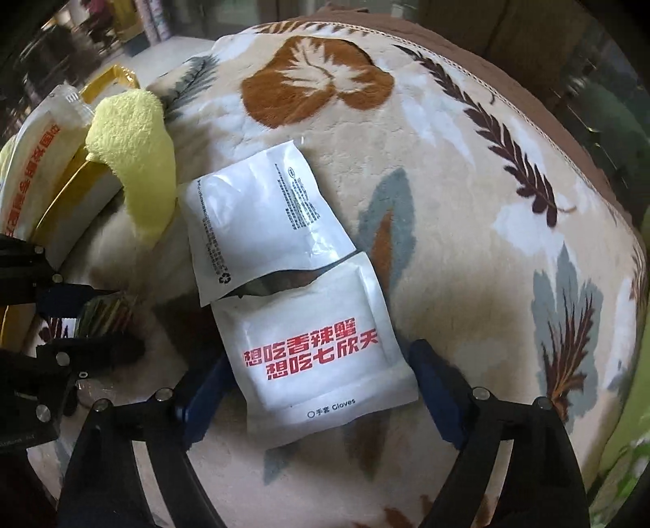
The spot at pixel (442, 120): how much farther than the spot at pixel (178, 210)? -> Just about 0.9 inches.
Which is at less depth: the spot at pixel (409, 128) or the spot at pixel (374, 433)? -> The spot at pixel (374, 433) is closer.
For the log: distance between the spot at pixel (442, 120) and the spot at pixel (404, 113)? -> About 1.3 inches apart.
